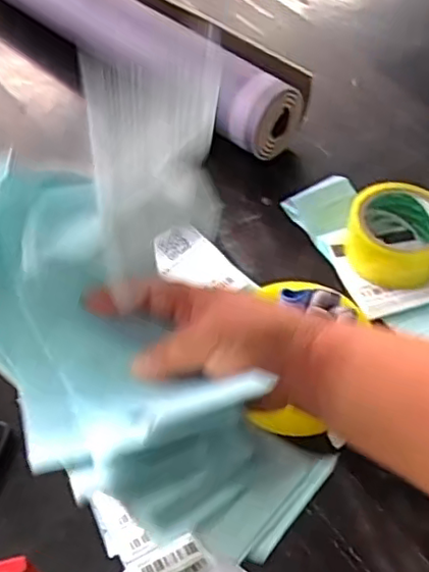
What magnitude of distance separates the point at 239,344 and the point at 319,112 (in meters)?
0.47

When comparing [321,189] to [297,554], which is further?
[321,189]

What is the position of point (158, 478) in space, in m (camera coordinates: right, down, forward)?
(-0.030, 0.102, 0.337)

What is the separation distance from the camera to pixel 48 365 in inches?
15.48

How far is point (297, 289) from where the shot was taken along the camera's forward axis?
53.9cm

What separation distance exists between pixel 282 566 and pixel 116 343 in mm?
202

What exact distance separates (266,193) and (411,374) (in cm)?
38.0

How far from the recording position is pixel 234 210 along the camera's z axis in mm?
680

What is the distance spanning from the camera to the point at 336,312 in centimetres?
51.3

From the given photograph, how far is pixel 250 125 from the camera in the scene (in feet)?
2.33

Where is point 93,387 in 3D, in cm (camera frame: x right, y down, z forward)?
(-7.2, 6.1, 38.9)

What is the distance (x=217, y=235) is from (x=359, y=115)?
258mm

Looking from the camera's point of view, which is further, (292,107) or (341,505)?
(292,107)

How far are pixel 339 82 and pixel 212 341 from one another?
1.760ft

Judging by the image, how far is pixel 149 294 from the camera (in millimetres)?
402

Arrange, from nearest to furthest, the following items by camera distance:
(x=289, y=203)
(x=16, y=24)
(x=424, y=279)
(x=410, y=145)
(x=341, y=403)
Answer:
(x=341, y=403), (x=424, y=279), (x=289, y=203), (x=410, y=145), (x=16, y=24)

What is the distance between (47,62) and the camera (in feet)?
2.95

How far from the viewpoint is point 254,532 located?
0.35 m

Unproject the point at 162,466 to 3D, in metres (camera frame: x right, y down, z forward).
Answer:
(-0.028, 0.096, 0.338)

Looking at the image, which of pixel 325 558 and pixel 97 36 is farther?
pixel 97 36

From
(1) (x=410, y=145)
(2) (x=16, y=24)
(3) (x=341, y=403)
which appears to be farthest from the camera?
(2) (x=16, y=24)

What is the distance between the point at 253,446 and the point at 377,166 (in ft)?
1.52

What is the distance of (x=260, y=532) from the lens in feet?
1.15
